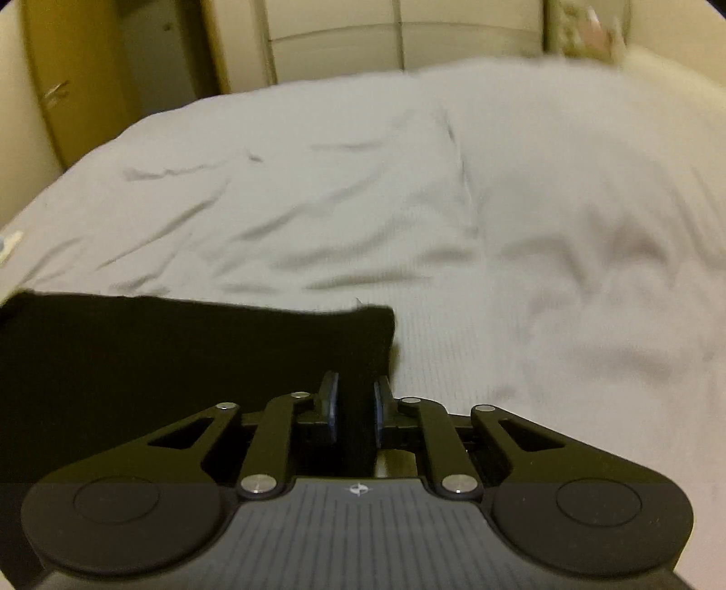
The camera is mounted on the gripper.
Query: How far does the spot at (181, 61) lie from the point of view of this shot?
Result: about 2.26m
Query: How far does the spot at (512, 54) lie from the point of view of this shot?
Result: about 1.49m
Query: How far does the spot at (457, 471) lie from the point of view of this shot?
Result: about 0.06m
Query: How far does the spot at (132, 522) lie from the point of view of this shot?
Result: about 0.04m
Query: How far does the spot at (169, 95) lie from the point of view of this shot?
Result: about 2.46m
Query: How far does the spot at (305, 494) lie from the point of view of this shot?
Result: about 0.05m
